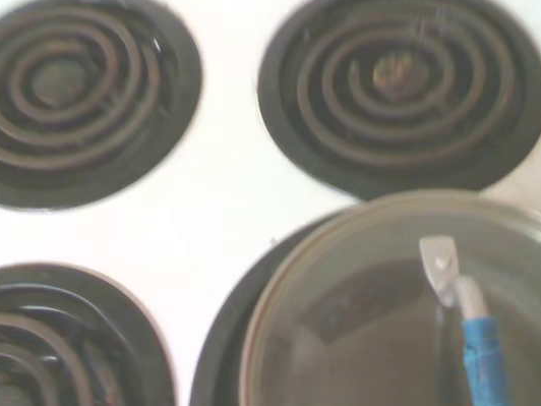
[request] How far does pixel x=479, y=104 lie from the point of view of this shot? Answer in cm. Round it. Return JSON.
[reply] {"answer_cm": 39}
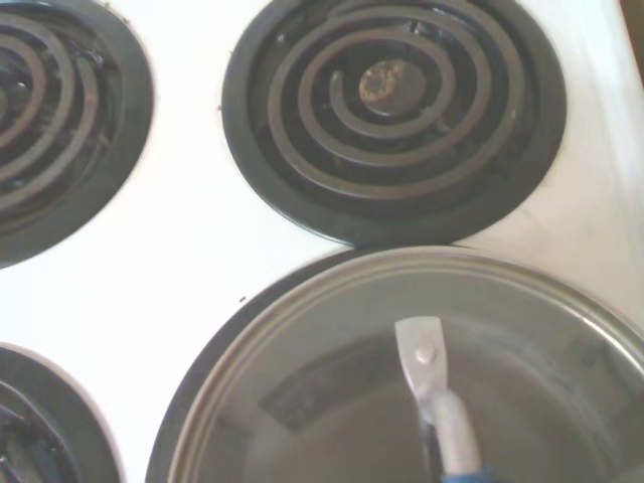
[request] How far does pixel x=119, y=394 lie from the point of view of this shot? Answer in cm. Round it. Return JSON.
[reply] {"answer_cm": 29}
